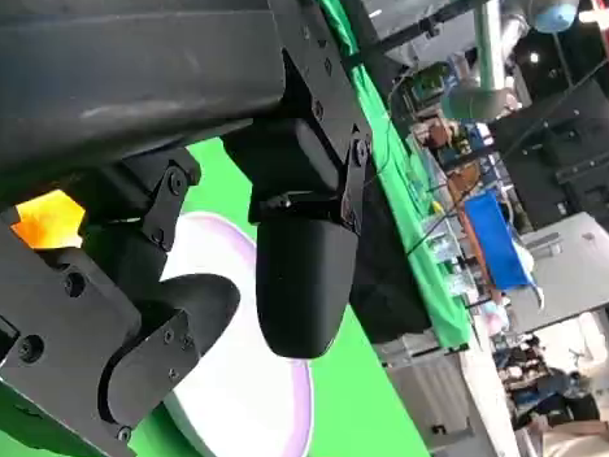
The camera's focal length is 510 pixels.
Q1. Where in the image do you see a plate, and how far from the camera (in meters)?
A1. 248,417, 0.36 m

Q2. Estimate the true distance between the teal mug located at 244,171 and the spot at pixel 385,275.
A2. no teal mug in this image

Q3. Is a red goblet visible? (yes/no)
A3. no

